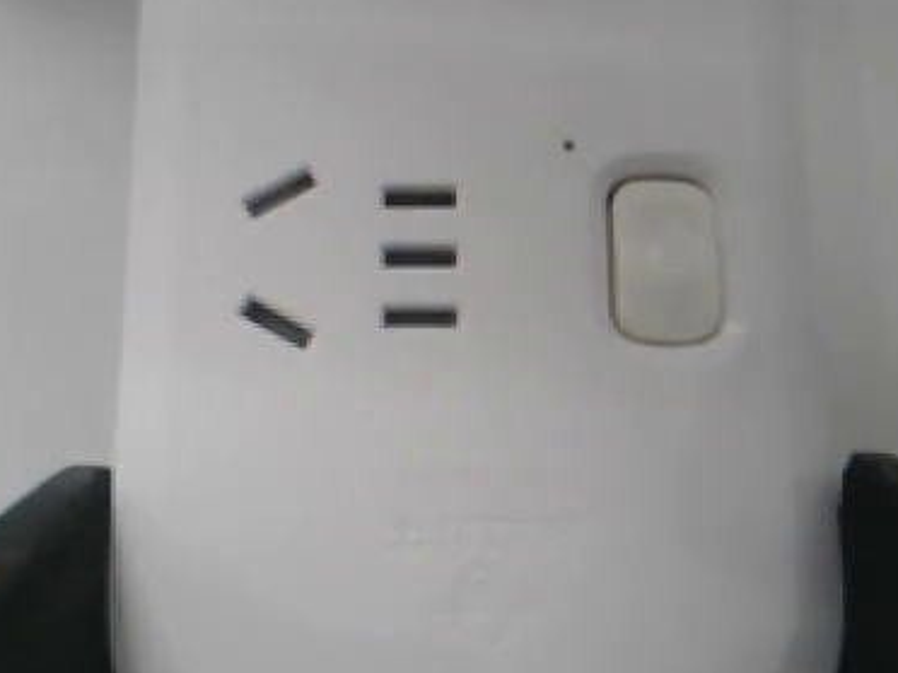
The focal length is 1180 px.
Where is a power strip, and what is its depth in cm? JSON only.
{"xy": [471, 575], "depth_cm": 10.1}
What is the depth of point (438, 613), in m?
0.100
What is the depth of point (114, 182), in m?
0.147
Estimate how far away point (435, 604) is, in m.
0.100
